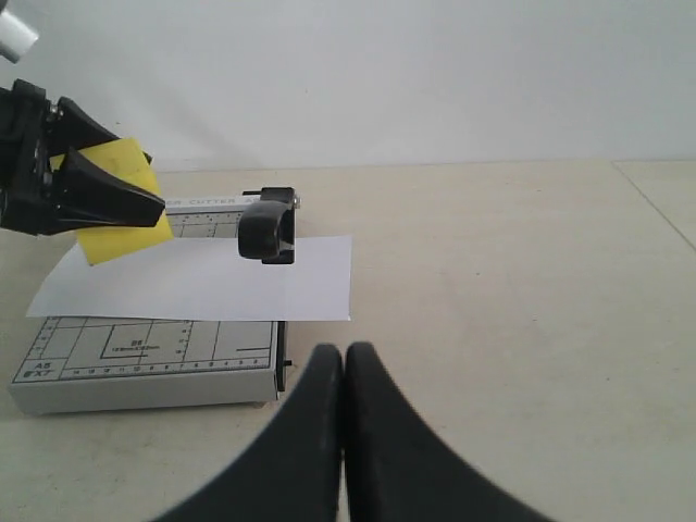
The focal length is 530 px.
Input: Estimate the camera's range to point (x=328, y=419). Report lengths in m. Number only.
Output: 0.09
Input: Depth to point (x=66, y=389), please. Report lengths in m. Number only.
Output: 0.37
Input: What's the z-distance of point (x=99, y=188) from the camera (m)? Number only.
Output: 0.30
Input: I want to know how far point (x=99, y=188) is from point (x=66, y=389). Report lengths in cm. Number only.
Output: 15
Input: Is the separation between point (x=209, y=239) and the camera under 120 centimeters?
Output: yes
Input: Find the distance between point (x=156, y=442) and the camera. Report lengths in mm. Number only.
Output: 367
